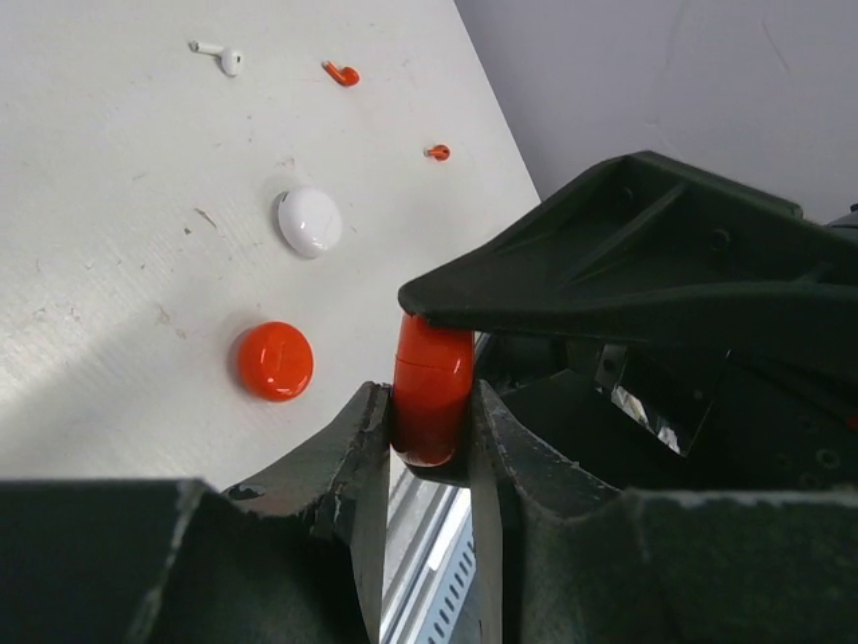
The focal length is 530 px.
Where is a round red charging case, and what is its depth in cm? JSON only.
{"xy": [432, 383], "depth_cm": 12.8}
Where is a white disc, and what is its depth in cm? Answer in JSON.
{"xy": [311, 222], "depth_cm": 35.4}
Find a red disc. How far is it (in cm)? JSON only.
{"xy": [276, 360], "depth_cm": 31.0}
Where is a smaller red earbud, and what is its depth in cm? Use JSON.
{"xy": [436, 150], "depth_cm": 52.6}
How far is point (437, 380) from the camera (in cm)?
12.8
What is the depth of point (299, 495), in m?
0.069
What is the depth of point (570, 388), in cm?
18.7
